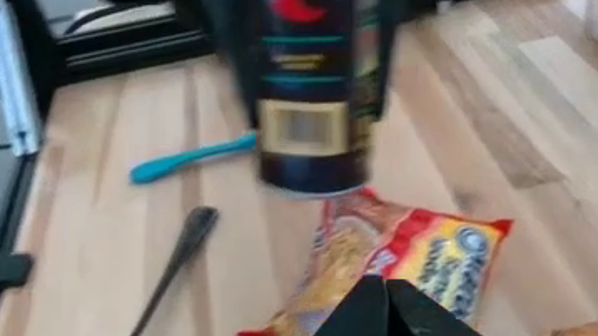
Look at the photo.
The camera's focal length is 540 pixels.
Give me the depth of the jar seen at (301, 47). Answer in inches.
Somewhere near 7.6 inches.
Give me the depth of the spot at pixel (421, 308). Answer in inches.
Somewhere near 3.4 inches.
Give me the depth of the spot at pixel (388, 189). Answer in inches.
Somewhere near 15.7 inches.
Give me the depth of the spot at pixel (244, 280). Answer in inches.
Somewhere near 14.0 inches.
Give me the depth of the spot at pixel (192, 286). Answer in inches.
Somewhere near 14.1 inches.
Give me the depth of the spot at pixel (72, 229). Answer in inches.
Somewhere near 16.5 inches.
